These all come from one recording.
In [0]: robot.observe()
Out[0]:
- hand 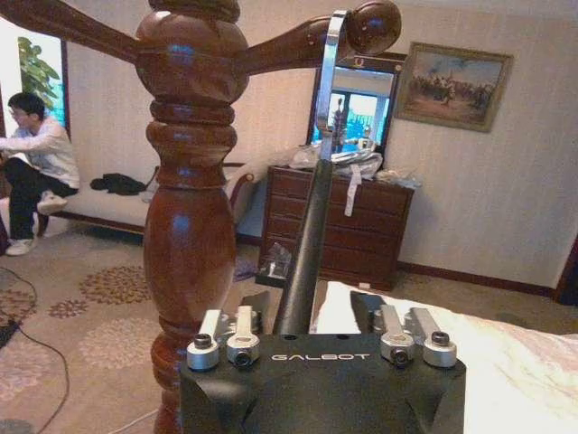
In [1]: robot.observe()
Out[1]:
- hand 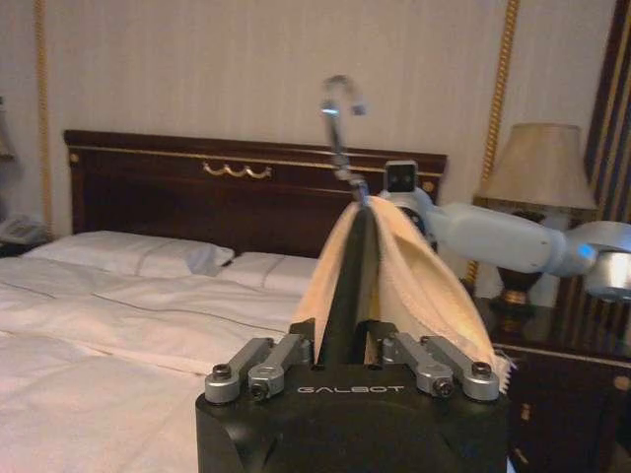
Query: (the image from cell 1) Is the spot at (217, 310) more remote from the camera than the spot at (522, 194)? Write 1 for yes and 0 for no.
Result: 0
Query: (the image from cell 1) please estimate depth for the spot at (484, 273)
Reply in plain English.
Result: From where the picture was taken, the spot at (484, 273) is about 1.81 meters away.
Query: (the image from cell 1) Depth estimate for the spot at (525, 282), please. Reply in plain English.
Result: The spot at (525, 282) has a depth from the camera of 1.51 meters.
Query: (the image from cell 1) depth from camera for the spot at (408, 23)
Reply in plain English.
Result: The distance from the camera to the spot at (408, 23) comes out to 1.72 meters.
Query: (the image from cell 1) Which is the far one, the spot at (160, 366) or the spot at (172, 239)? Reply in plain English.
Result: Between the spot at (160, 366) and the spot at (172, 239), the greater distance from the camera belongs to the spot at (172, 239).
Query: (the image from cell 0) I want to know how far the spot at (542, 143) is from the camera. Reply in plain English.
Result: The spot at (542, 143) is at a depth of 3.04 meters.
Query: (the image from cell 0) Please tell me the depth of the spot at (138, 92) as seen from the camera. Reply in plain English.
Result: The spot at (138, 92) sits 3.34 meters from the camera.
